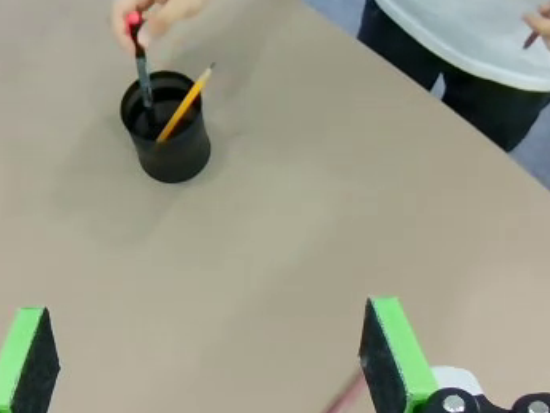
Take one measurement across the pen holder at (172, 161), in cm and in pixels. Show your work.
Real size ≈ 11.1 cm
Edges: (151, 84), (191, 178)
Size in the image = √((191 - 151)² + (178 - 84)²) = 102 px
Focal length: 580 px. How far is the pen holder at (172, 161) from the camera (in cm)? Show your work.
Distance from the camera = focal length × real size / size in the image = 580 × 11.1 / 102 = 63.1 cm
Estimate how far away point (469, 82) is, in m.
0.81
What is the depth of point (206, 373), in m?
0.54
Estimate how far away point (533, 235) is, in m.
0.56
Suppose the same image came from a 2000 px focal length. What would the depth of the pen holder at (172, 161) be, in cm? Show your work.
Distance from the camera = focal length × real size / size in the image = 2000 × 11.1 / 102 = 217.6 cm
